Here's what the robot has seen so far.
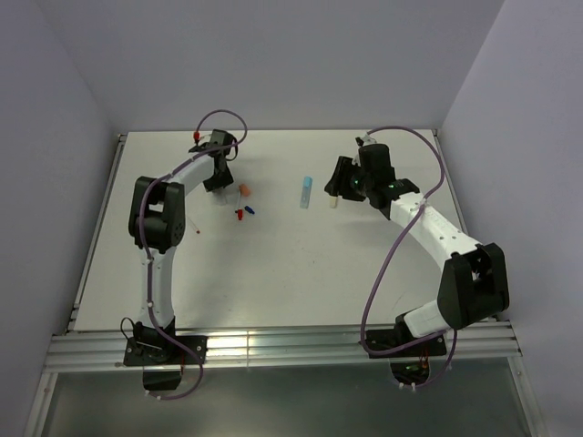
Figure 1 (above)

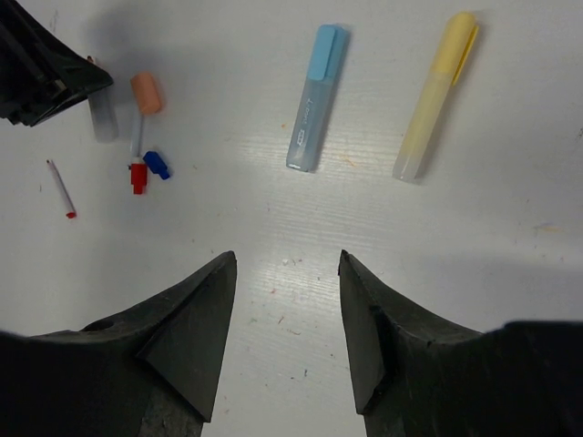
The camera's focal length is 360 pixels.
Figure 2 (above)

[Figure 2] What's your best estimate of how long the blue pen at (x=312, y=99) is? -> 11.7cm
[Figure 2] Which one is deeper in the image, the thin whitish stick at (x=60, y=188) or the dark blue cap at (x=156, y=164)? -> the thin whitish stick
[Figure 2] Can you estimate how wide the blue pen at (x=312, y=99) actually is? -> 2.4cm
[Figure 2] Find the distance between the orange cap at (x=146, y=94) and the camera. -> 36.6cm
